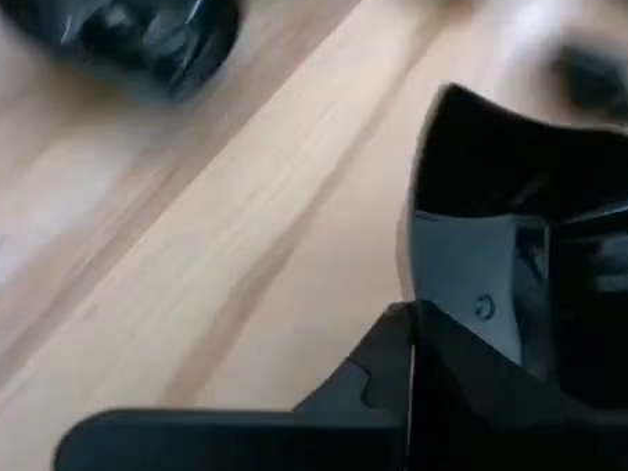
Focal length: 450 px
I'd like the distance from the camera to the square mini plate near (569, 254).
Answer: roughly 13.4 centimetres
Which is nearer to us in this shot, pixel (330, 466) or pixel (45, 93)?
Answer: pixel (330, 466)
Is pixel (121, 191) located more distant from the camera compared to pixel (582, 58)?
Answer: no
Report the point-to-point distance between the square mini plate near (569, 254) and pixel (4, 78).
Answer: roughly 21.4 centimetres
